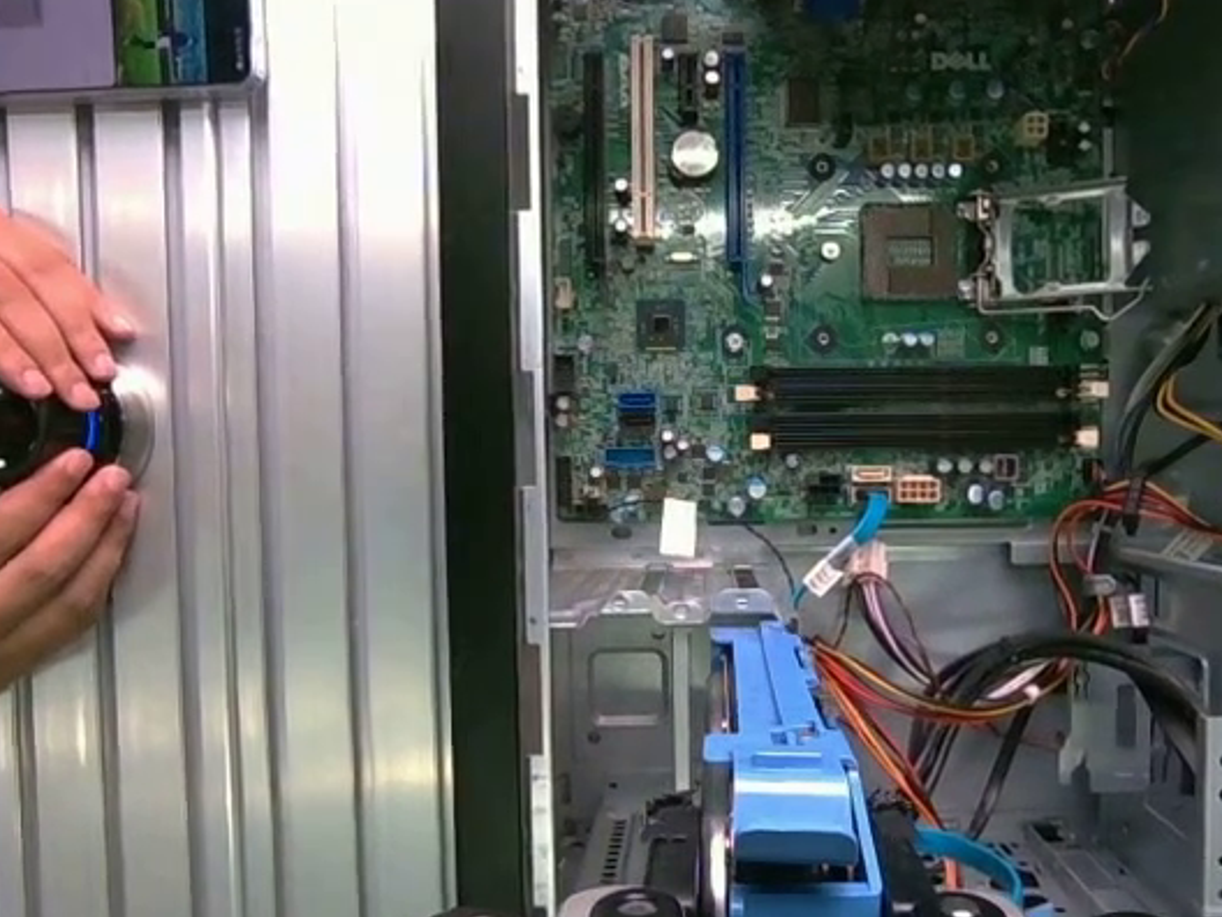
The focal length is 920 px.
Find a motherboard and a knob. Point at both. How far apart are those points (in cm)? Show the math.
Motherboard: pixel (781, 348), depth ≈ 40.2 cm
Knob: pixel (19, 434), depth ≈ 37.4 cm
Difference across the image ≈ 31.9 cm
Depth difference = 40.2 - 37.4 = 2.8 cm
Distance = sqrt(difference across the image^2 + depth difference^2) = sqrt(31.9^2 + 2.8^2) = 32.0 cm
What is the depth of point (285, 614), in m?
0.425
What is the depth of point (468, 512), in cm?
25.0
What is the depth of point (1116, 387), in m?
0.412
